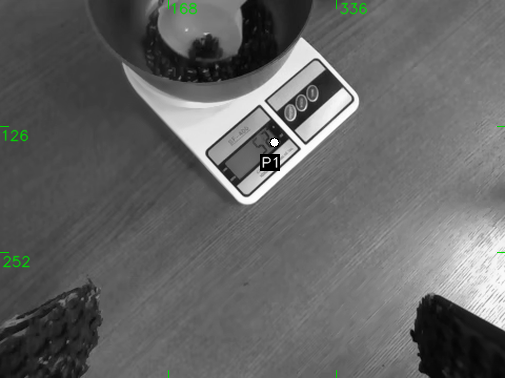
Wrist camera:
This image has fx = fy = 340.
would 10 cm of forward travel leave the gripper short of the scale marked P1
Yes
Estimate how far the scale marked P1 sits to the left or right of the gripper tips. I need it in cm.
1 cm to the right
